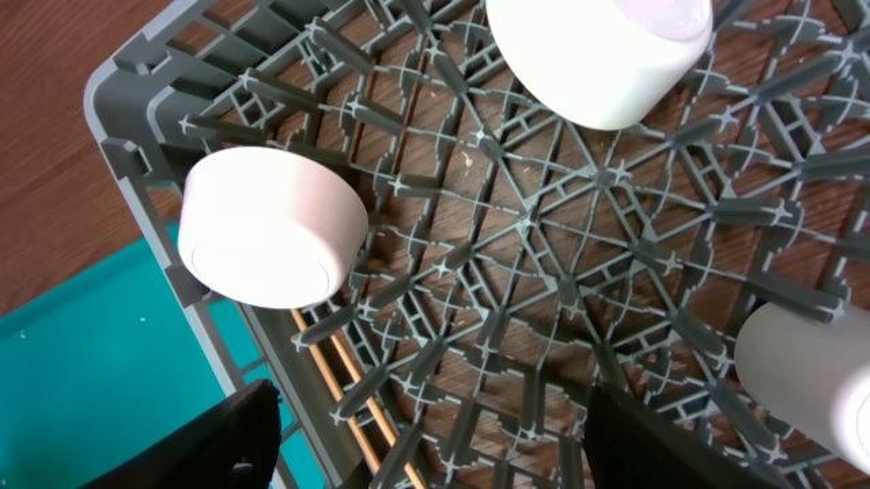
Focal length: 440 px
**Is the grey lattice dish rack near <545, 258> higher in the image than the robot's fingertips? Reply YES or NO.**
YES.

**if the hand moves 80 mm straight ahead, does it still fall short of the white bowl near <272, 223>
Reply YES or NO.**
YES.

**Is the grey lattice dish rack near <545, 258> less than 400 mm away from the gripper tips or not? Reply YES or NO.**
YES.

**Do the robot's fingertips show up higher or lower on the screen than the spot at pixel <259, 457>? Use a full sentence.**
The robot's fingertips are higher in the frame.

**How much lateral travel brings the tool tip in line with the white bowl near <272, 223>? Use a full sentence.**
I need to move sideways to line up with the white bowl near <272, 223>, and the move is 8.7 cm to the left.

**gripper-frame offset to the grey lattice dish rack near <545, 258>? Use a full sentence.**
Measured from the fingertips in gripper coordinates, the grey lattice dish rack near <545, 258> lies 7.9 cm to the right, 6.9 cm down and 20.7 cm forward.

